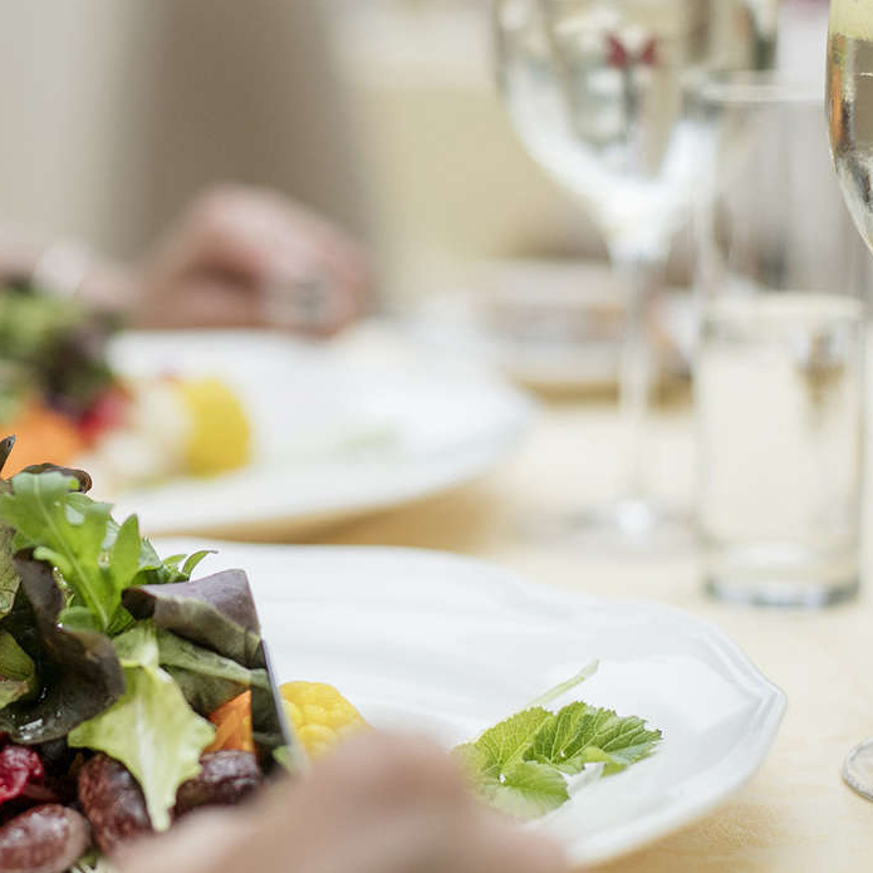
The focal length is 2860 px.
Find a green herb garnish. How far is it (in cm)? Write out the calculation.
Location: (552, 750)
Edge pixels: (472, 778), (645, 721)
Size in pixels = sqrt((645 - 472)**2 + (778 - 721)**2) = 182 px
Actual size ~ 3.6 cm
Distance = focal length * actual size / size in pixels = 2860 * 3.6 / 182 = 56.6 cm
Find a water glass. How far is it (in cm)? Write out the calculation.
Location: (776, 351)
Edge pixels: (765, 75), (786, 603)
Size in pixels = sqrt((786 - 765)**2 + (603 - 75)**2) = 528 px
Actual size ~ 14.0 cm
Distance = focal length * actual size / size in pixels = 2860 * 14.0 / 528 = 75.8 cm
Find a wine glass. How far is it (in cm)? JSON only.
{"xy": [632, 18], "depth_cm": 81.7}
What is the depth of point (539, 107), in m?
0.840
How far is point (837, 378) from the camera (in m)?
0.745
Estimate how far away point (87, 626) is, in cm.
56.5
